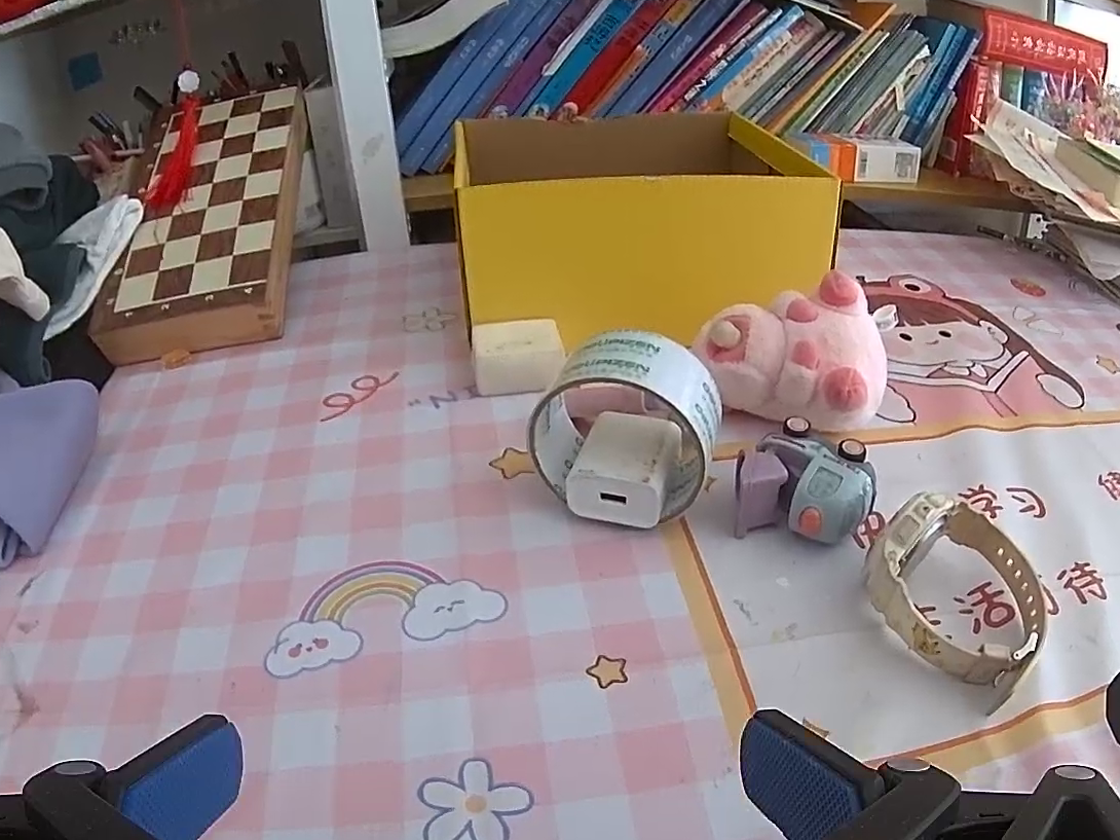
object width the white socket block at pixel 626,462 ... 4.4 cm.
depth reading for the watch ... 28.0 cm.
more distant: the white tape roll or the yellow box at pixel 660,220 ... The yellow box.
